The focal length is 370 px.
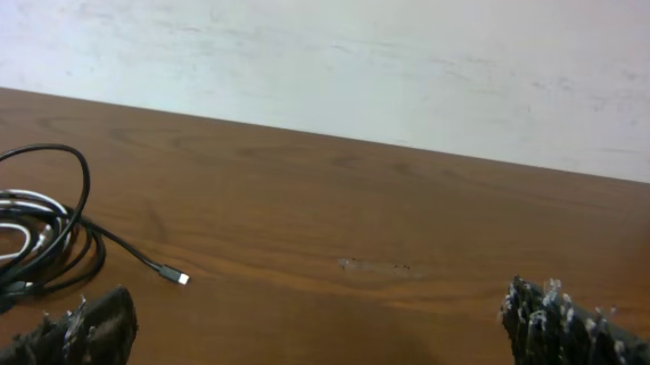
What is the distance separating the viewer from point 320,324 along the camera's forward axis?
0.293 m

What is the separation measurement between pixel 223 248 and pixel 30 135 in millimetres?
361

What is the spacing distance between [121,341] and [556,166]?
2.271ft

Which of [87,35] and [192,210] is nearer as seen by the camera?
[192,210]

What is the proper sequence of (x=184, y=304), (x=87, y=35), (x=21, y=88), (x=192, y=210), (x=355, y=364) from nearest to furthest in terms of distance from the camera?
(x=355, y=364), (x=184, y=304), (x=192, y=210), (x=87, y=35), (x=21, y=88)

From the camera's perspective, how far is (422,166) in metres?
0.564

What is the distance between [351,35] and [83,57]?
42.8 centimetres

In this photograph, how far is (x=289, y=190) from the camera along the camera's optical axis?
0.458 m

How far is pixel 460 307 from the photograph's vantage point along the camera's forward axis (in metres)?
0.328

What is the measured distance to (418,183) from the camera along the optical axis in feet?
1.690

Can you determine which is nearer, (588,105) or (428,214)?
(428,214)

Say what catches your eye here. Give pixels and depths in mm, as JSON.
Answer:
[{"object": "faint pale scuff", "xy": [370, 265], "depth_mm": 360}, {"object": "coil", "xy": [17, 231], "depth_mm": 333}]

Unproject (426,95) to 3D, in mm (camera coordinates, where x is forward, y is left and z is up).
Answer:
(578, -157, 136)

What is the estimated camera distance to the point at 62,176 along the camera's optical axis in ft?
1.376

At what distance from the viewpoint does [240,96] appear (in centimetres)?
59.8

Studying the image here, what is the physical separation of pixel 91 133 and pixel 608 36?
74.0 centimetres

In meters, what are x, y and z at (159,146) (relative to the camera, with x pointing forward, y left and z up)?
(0.512, 0.231, 0.049)

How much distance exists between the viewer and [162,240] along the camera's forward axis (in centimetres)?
35.2
